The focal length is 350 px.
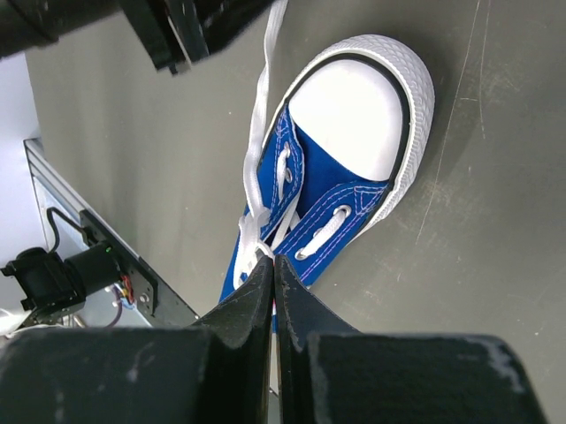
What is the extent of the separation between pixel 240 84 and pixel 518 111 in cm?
17.9

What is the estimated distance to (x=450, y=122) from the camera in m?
0.176

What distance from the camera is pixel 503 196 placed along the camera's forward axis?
17.3 cm

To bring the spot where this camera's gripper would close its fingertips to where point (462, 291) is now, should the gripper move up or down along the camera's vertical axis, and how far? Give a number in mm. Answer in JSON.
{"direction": "down", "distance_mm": 25}

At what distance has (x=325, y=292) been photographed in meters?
0.279

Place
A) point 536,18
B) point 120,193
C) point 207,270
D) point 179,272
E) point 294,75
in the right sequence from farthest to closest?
point 120,193 > point 179,272 > point 207,270 > point 294,75 > point 536,18

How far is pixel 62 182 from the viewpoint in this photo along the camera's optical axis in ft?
1.913

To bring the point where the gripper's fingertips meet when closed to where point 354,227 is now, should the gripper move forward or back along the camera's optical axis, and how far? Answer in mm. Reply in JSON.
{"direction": "forward", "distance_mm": 44}

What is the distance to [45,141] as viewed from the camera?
1.865 feet

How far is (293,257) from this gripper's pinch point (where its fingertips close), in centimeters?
4.8

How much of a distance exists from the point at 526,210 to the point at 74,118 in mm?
511

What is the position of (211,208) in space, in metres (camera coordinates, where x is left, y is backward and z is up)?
(0.069, -0.336, 0.006)

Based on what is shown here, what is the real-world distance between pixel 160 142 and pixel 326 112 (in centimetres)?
23.2

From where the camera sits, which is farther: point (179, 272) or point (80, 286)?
point (80, 286)

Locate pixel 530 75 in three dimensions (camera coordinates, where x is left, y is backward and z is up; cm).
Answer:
(-10.8, -15.0, 6.1)

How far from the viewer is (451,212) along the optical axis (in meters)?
0.193

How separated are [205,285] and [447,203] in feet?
0.940

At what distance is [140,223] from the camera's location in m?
0.449

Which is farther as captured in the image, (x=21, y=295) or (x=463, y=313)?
(x=21, y=295)

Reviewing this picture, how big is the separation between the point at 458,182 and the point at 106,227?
1.649 feet

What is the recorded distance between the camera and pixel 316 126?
0.180m

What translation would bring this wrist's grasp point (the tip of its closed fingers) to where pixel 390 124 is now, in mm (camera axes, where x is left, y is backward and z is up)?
(-53, -8, 61)

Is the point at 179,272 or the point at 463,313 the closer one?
the point at 463,313

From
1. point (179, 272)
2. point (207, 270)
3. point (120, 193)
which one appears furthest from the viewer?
point (120, 193)

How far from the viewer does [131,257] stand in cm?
50.0

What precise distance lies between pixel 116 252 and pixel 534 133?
51.2cm

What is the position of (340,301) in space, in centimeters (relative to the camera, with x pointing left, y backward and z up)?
(-4.5, -27.2, -6.8)
